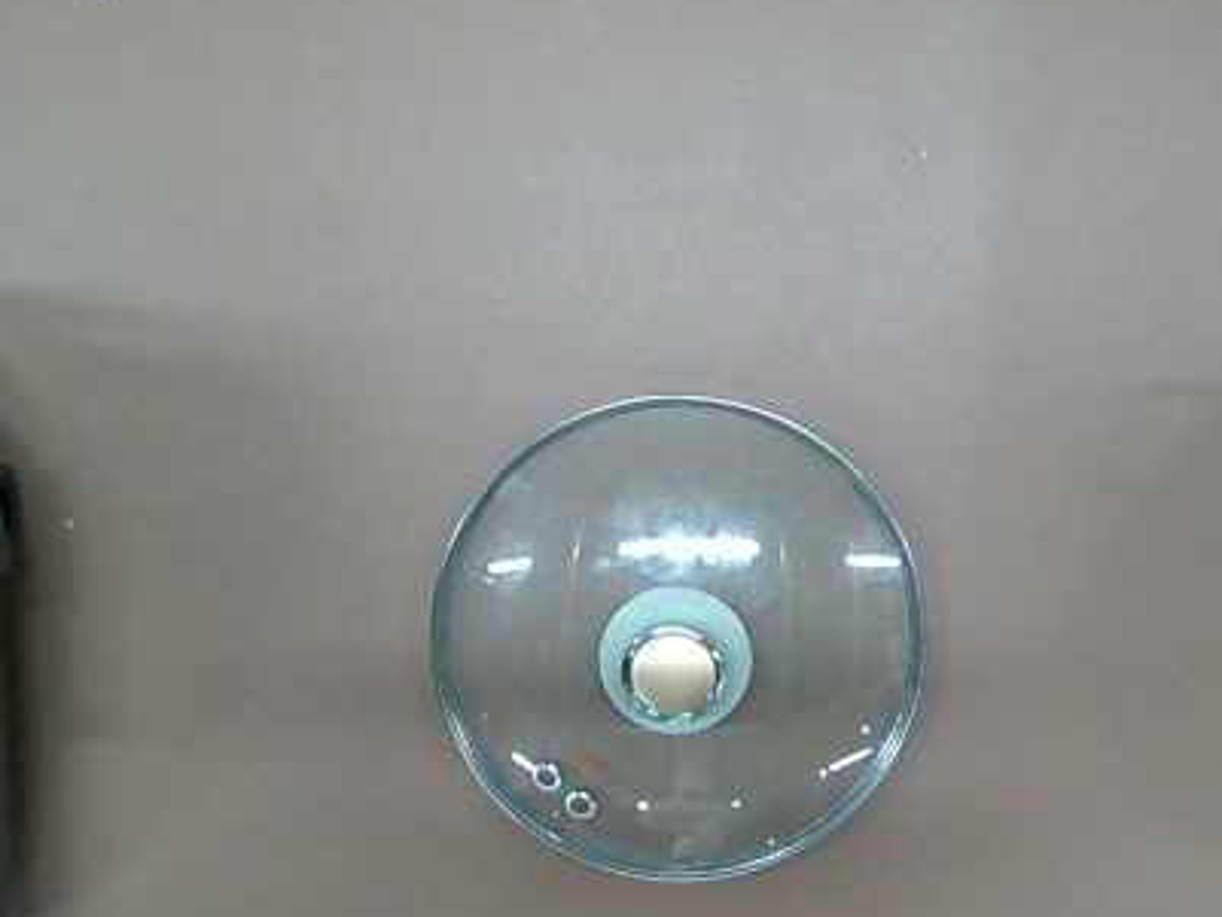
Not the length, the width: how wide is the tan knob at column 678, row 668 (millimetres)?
39 millimetres, roughly.
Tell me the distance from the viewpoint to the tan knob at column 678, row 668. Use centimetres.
Roughly 51.6 centimetres.
